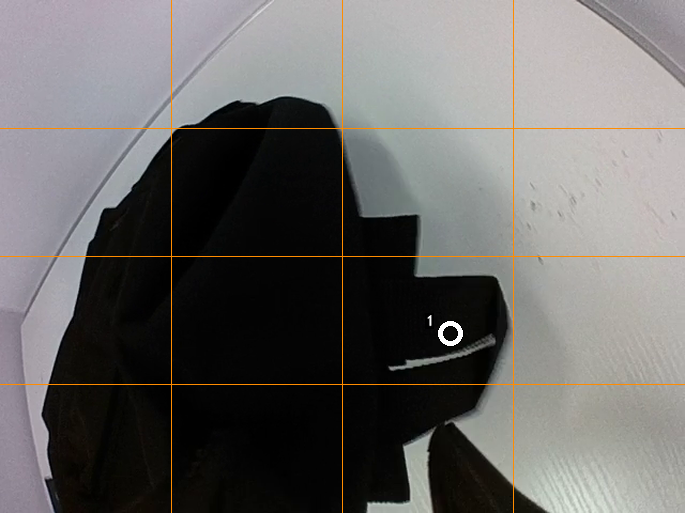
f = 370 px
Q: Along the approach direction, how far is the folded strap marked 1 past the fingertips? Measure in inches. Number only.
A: 4.0
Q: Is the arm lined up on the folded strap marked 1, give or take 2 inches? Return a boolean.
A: false
